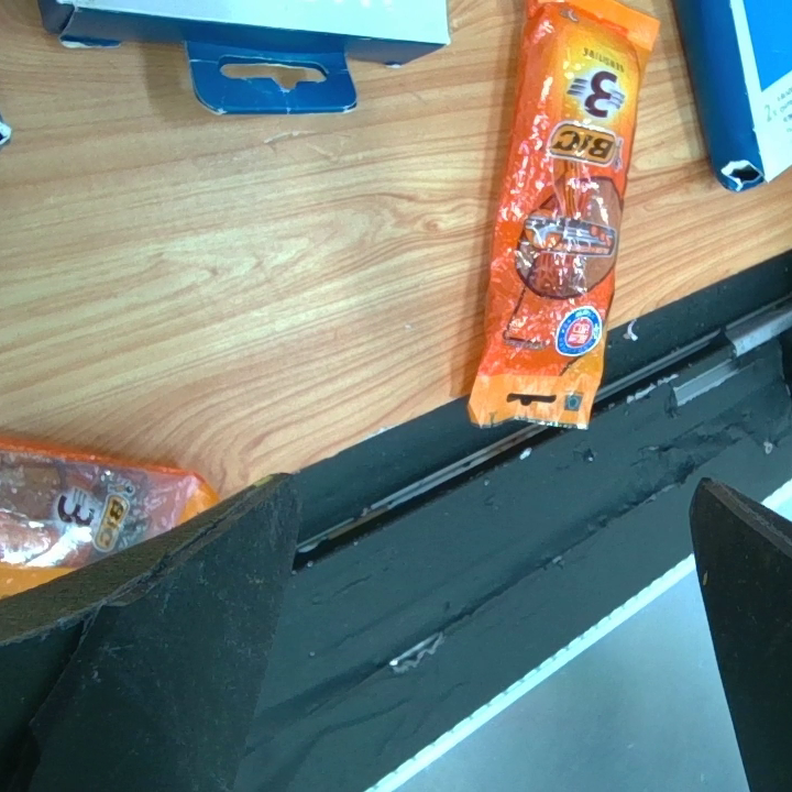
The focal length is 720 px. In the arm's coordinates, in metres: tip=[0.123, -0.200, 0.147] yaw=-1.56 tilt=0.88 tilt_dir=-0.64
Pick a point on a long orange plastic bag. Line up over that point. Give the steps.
Long orange plastic bag: at (589, 36)
Where the gripper would land: (265, 386)
Offset right in the image ~ 0.131 m
Offset up in the image ~ 0.136 m
Image right, in the arm's axes = (cos(yaw), sin(yaw)) = (cos(-1.56), sin(-1.56)) = (0.011, -1.000)
Image up, in the arm's axes = (-sin(yaw), cos(yaw)) = (1.000, 0.011)
Move = offset right * image right + offset up * image up = 0.131 * (0.011, -1.000) + 0.136 * (1.000, 0.011) = (0.137, -0.130) m
Goal = tip + move = (0.123, -0.200) + (0.137, -0.130) = (0.260, -0.330) m
Length of the move = sqrt(0.137**2 + (-0.130)**2) = 0.189 m
Lined up before the move (within 0.02 m)? 0.189 >= 0.02, so no
